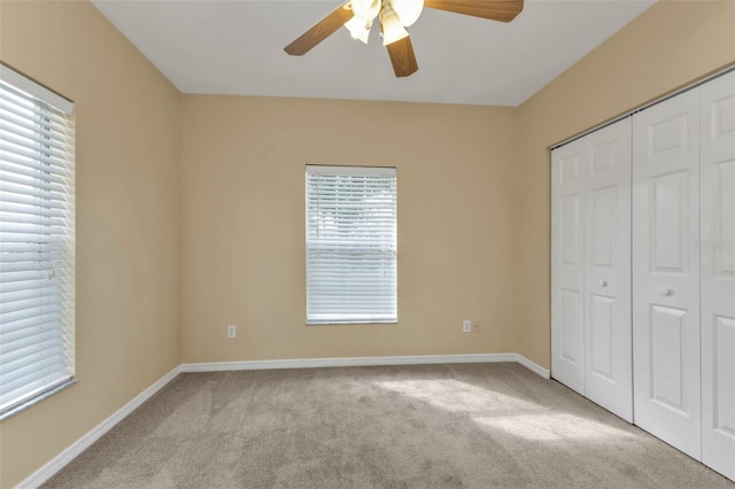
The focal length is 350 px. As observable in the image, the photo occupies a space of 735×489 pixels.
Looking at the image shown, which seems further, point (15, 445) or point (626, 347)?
point (626, 347)

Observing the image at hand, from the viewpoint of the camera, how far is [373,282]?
374cm

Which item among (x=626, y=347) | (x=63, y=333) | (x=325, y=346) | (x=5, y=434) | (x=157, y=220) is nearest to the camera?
(x=5, y=434)

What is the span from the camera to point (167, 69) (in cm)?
305

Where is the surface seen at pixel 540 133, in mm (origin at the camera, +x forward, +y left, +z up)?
(3441, -1717, 1101)

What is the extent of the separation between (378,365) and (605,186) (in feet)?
8.66

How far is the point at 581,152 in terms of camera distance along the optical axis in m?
2.95

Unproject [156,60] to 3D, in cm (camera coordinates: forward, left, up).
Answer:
(290, 177, 154)

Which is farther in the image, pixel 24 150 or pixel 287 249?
pixel 287 249

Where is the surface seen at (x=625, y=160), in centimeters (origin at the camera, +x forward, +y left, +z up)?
(251, -187, 61)

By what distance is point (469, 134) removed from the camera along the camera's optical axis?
3805 mm

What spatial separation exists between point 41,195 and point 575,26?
3.56m

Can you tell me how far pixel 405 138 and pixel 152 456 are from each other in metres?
3.39

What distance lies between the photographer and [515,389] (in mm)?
3064

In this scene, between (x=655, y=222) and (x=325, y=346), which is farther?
(x=325, y=346)

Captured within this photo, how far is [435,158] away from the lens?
3.78m

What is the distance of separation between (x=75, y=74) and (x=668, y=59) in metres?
3.64

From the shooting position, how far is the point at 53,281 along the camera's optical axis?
6.59 ft

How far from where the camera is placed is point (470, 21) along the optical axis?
2389mm

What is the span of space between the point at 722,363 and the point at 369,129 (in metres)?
3.23

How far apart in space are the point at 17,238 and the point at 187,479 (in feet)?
5.08

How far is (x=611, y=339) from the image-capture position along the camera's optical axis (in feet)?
8.66

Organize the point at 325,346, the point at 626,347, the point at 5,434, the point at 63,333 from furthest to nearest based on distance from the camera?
the point at 325,346 > the point at 626,347 > the point at 63,333 > the point at 5,434
